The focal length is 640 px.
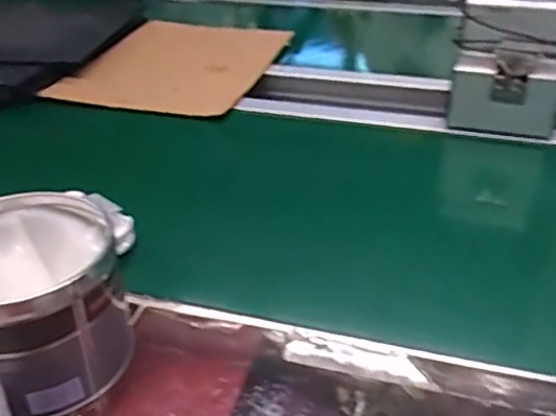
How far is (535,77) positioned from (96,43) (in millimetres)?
658

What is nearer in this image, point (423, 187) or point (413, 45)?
point (423, 187)

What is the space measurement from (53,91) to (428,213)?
1.885 feet

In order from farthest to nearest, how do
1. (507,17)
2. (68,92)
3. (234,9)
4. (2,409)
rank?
(234,9) → (68,92) → (507,17) → (2,409)

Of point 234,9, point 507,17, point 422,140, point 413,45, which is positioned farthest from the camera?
point 413,45

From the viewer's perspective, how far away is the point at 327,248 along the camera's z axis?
101.2 centimetres

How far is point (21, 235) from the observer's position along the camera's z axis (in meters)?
0.467

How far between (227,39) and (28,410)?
89.0cm

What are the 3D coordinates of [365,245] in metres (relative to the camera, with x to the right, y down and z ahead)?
(0.132, 0.056, 0.965)

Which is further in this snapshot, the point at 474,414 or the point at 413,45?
the point at 413,45

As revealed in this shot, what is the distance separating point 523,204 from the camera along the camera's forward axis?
0.846m

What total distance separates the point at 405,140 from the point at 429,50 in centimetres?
97.1

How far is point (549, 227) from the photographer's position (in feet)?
2.807

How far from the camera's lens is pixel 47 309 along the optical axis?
1.227 feet

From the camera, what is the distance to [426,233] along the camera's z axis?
36.12 inches

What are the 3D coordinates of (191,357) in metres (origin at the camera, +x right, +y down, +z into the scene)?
(-0.063, 0.109, 0.460)

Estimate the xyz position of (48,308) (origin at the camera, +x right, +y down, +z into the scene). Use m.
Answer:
(-0.136, 0.060, 0.373)

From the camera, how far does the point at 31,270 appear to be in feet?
1.467

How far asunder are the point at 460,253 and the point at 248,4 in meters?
0.785

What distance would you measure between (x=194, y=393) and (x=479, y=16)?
1.864 feet

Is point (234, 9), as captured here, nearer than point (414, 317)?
No

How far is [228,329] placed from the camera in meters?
0.485

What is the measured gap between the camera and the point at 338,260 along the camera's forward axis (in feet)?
3.321
